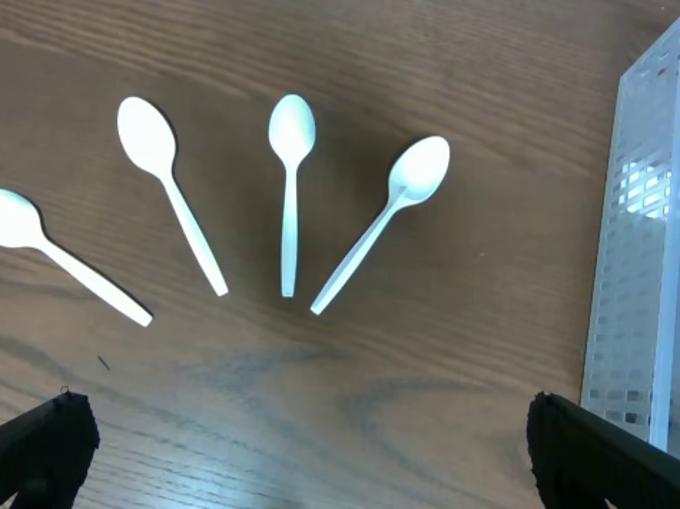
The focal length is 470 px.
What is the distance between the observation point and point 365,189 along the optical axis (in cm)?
36.9

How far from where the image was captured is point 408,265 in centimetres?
35.9

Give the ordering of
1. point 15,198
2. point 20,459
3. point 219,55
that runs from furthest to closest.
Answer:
point 219,55
point 15,198
point 20,459

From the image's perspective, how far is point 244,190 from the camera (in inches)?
14.02

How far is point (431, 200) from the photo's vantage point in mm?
374

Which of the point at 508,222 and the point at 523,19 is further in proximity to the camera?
the point at 523,19

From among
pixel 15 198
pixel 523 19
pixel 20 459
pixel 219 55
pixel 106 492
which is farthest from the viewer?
pixel 523 19

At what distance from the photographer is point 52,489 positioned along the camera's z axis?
80mm

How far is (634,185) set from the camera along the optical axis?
0.356 meters

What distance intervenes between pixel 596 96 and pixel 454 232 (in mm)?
186

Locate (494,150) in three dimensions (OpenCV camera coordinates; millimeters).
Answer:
(127, -86, 393)

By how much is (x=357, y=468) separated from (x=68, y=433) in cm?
27.0

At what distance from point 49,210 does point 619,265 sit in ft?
1.384

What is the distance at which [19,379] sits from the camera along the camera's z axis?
0.303 m

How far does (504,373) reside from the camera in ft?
1.144

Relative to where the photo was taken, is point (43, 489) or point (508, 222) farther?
point (508, 222)

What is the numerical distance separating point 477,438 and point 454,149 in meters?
0.223

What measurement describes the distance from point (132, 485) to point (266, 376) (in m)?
0.113

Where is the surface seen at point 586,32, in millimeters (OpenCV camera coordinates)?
(222, -202, 435)

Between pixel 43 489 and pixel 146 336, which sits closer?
pixel 43 489

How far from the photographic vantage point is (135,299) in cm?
32.6

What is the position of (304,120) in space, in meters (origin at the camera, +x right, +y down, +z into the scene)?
(-0.029, -0.107, 0.370)

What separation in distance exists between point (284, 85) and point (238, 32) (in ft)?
0.211
